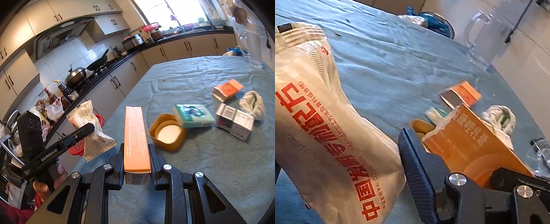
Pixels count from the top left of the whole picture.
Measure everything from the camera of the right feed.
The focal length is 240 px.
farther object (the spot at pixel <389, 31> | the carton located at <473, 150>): the spot at pixel <389, 31>
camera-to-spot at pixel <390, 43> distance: 48.9cm
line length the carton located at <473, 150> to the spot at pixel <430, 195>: 11.2cm
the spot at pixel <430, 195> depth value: 8.2cm
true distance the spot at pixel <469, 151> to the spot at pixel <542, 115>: 69.6cm
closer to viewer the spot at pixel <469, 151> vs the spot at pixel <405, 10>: the spot at pixel <469, 151>
